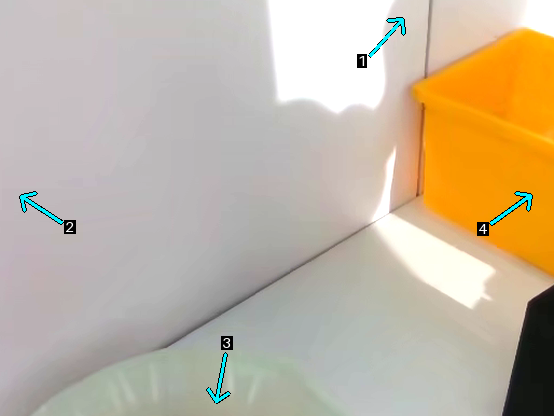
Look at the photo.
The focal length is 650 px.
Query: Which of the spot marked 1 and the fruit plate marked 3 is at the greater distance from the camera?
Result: Measured from the camera, the farther of the spot marked 1 and the fruit plate marked 3 is the spot marked 1.
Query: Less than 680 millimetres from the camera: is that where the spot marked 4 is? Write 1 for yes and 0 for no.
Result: 1
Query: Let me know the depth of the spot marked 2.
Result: Seen from the camera, the spot marked 2 lies at a depth of 353 millimetres.
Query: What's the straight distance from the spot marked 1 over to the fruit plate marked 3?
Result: The actual distance between the spot marked 1 and the fruit plate marked 3 is close to 296 millimetres.
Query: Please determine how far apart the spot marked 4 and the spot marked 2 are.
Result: The segment joining the spot marked 4 and the spot marked 2 has a length of 341 millimetres.
